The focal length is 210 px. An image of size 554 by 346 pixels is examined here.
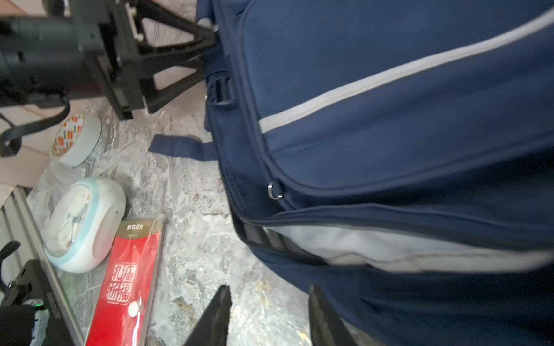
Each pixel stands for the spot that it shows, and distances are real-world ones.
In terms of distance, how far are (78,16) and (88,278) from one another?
0.863 ft

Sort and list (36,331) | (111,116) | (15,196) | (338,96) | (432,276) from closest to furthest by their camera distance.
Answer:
(432,276) → (338,96) → (36,331) → (111,116) → (15,196)

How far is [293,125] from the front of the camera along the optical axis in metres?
0.133

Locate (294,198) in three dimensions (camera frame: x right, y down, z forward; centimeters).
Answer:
(1.0, 1.5, 13.4)

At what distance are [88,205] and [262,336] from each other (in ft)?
0.749

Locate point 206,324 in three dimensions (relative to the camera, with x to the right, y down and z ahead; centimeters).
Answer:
(-2.3, 4.6, 6.9)

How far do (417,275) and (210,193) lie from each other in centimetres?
18.1

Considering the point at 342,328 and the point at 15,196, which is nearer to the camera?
the point at 342,328

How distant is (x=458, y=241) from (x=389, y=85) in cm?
7.5

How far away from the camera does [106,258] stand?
0.808ft

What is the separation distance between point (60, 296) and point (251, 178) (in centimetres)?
30.2

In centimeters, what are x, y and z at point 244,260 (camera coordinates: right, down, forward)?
(-2.9, 7.1, 18.4)

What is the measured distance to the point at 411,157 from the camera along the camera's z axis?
0.351ft

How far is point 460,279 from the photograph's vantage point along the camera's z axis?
97 mm

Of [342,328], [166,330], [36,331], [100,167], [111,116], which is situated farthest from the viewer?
[111,116]

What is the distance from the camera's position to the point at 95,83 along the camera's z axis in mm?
161

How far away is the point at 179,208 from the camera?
0.230 metres

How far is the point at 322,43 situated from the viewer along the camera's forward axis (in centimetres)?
13.9

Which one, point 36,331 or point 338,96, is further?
point 36,331

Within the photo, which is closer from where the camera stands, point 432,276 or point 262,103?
point 432,276

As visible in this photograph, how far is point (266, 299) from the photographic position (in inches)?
6.57

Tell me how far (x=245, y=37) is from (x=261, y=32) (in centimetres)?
1.3

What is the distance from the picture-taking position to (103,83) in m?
0.158
